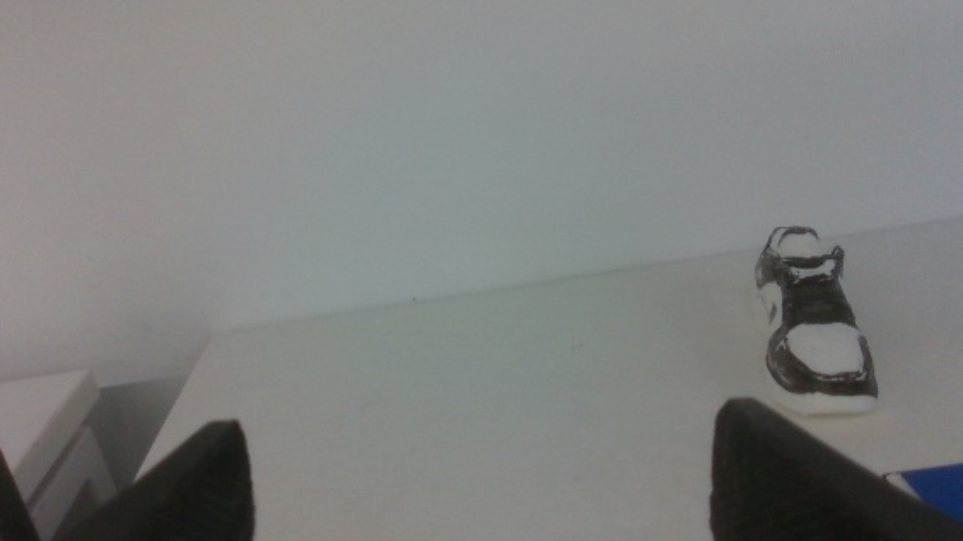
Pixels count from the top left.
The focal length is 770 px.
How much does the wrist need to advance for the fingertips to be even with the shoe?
309mm
